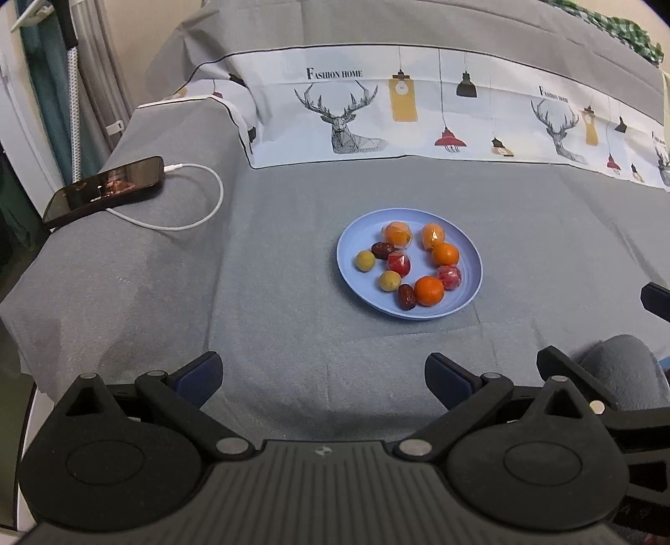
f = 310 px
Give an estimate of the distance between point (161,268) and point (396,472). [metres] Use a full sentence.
From point (161,268) to point (396,472) it is 0.289 meters.
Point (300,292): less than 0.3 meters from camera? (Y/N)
N.
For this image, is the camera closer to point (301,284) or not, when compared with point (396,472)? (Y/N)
N.
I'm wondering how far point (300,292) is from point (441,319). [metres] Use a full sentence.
As the crow flies, point (441,319) to point (300,292) is 0.180 meters.
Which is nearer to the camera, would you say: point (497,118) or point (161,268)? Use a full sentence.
Between point (161,268) and point (497,118), the nearer to the camera turns out to be point (161,268).
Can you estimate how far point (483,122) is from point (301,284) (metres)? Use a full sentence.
From point (301,284) to point (483,122) it is 0.620 meters.
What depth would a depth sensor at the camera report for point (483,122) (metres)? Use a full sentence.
The depth of point (483,122) is 0.630 meters.
